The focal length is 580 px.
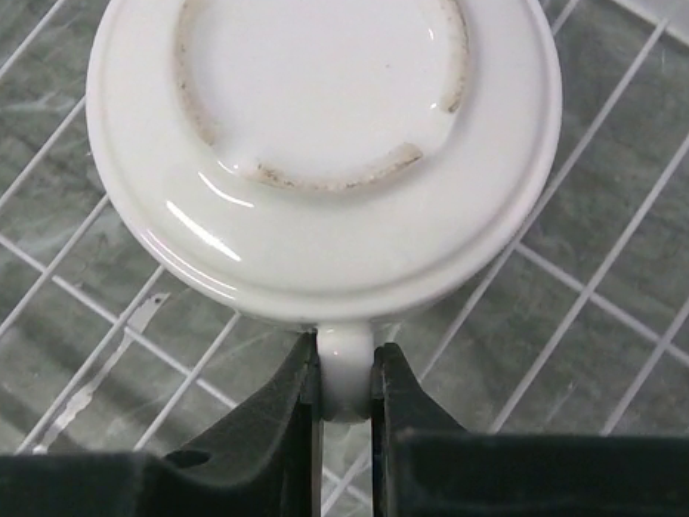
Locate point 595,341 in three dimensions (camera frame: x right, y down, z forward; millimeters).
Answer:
(91, 30, 206)

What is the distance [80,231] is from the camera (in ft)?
0.742

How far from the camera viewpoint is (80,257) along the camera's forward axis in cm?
22.5

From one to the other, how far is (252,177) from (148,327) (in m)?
0.125

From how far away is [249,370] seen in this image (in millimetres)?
213

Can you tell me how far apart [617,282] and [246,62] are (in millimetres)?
158

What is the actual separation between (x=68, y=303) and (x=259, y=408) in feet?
0.508

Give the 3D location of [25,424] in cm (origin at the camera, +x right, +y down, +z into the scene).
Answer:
(-11.6, 6.1, 21.6)

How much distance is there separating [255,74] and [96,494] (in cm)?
9.9

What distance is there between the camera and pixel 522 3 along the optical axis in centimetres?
12.7

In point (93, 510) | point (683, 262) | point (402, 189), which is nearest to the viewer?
point (93, 510)

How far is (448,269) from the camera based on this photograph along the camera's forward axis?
0.118m

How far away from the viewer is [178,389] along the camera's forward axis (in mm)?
214

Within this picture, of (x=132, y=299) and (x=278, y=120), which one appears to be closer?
(x=278, y=120)

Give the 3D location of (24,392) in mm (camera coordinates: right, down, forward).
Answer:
(-118, 49, 218)

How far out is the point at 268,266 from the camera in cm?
11.7

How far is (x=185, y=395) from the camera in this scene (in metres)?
0.213

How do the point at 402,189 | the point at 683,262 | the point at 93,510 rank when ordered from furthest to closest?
the point at 683,262, the point at 402,189, the point at 93,510

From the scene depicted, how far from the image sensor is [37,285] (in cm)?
22.4

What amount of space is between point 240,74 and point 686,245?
0.176 metres

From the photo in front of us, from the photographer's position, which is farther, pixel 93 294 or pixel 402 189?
pixel 93 294

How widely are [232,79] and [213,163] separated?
1.7 cm

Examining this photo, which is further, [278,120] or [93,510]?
[278,120]
